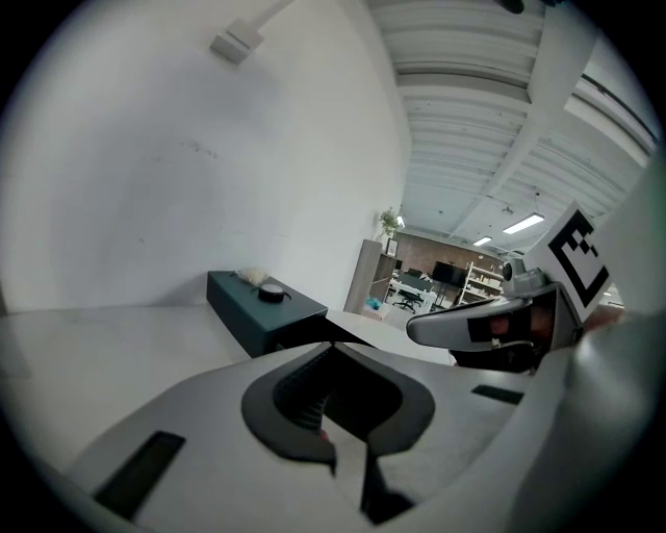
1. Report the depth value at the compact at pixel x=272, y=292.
About 0.270 m
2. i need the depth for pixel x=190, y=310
About 0.246 m
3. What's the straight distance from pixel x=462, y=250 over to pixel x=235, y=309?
About 5.259 m
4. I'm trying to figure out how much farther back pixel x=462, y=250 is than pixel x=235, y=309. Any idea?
About 3.498 m
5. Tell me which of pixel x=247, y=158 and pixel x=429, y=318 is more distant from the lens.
Pixel x=247, y=158
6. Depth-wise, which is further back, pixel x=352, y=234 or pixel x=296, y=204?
Pixel x=352, y=234
